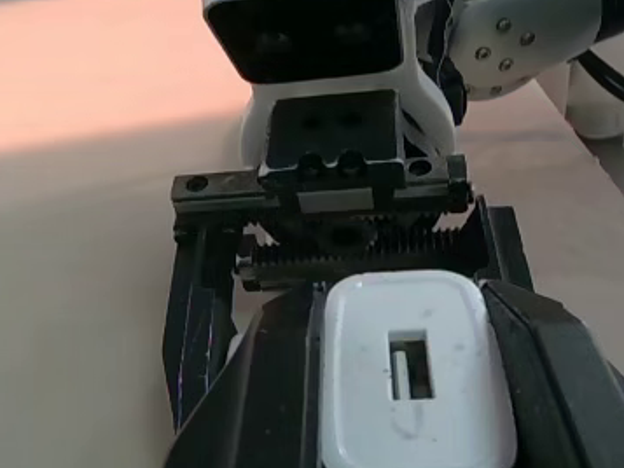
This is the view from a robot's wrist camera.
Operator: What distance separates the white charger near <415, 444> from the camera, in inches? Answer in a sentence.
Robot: The camera depth at the white charger near <415, 444> is 2.8 in.
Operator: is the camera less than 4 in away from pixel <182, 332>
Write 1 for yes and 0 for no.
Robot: 0
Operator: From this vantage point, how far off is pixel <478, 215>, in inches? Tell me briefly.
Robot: Looking through the camera, pixel <478, 215> is about 6.9 in away.
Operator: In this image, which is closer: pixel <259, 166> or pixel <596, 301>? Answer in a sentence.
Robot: In this photo, of pixel <259, 166> and pixel <596, 301>, the one closer to the camera is pixel <259, 166>.
